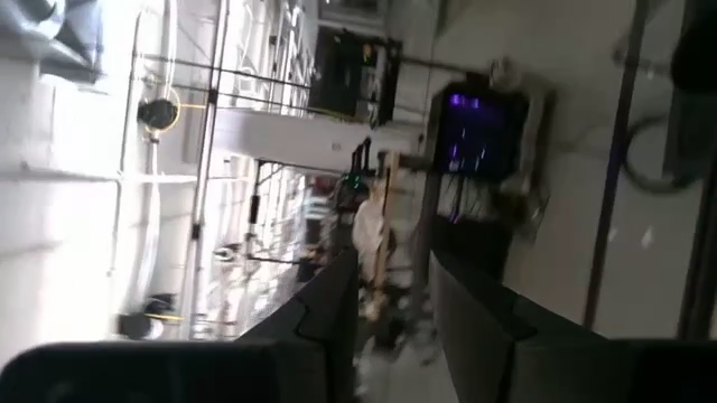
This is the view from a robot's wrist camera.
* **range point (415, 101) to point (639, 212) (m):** 1.89
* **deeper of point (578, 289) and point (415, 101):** point (415, 101)
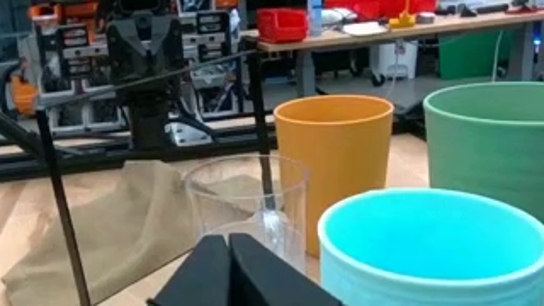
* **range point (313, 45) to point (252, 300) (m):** 2.18
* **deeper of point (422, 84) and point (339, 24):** point (422, 84)
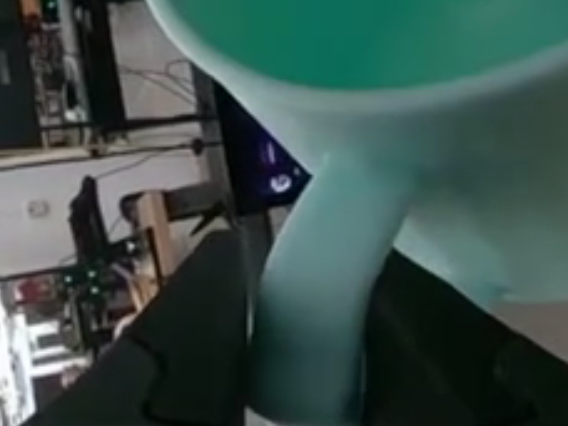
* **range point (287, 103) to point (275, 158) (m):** 2.23
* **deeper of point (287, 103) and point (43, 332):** point (43, 332)
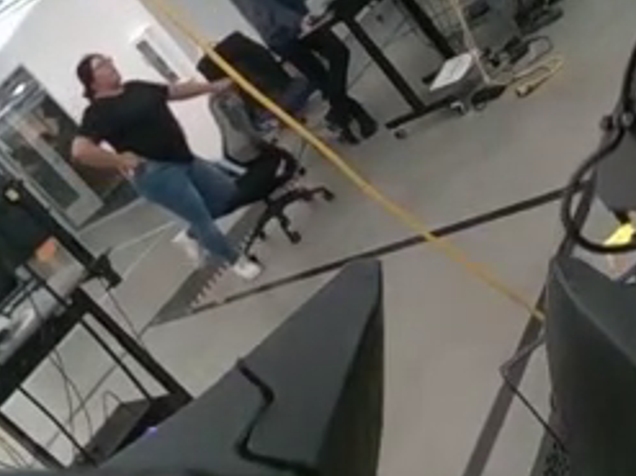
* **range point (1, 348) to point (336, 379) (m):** 2.99
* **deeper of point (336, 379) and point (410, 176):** point (410, 176)
